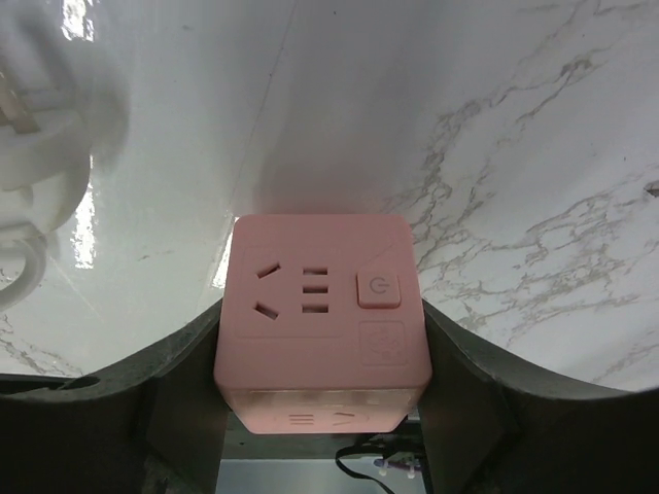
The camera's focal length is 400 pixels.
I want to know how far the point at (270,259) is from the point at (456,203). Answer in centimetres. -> 8.0 cm
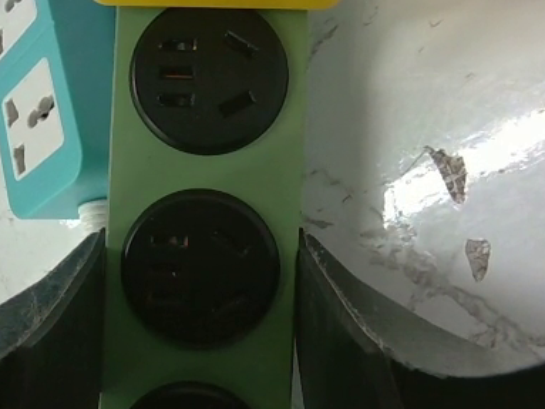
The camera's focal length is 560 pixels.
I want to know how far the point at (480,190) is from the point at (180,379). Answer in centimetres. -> 8.1 cm
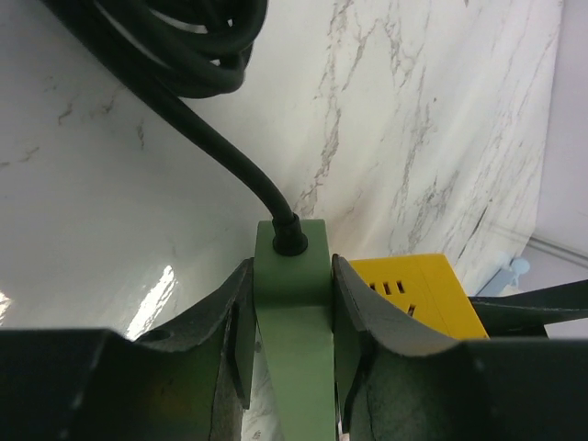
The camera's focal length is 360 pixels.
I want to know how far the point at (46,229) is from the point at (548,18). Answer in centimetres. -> 45.6 cm
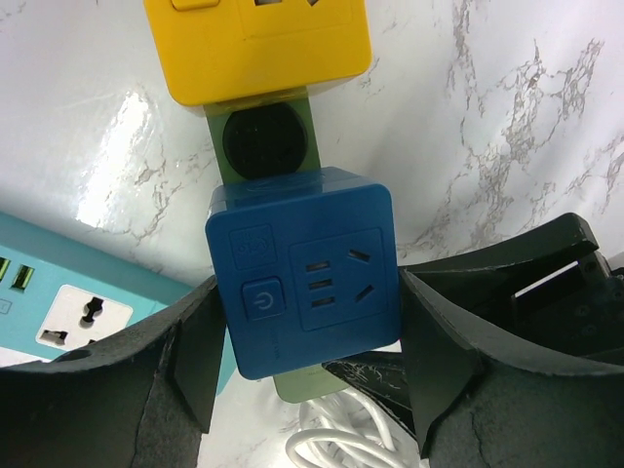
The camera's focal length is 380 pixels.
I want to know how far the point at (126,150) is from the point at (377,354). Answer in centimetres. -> 15.8 cm
